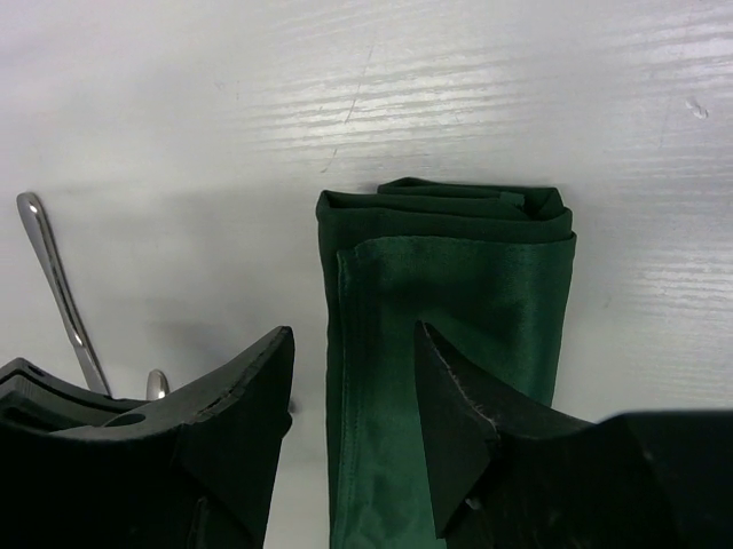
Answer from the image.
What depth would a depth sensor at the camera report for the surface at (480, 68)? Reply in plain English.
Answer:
Somewhere near 14.9 centimetres.
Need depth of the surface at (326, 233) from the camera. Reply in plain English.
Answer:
Roughly 15.9 centimetres.
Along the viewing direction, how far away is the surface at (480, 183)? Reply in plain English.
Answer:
About 16.2 centimetres from the camera.
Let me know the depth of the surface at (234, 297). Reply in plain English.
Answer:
Roughly 22.5 centimetres from the viewpoint.
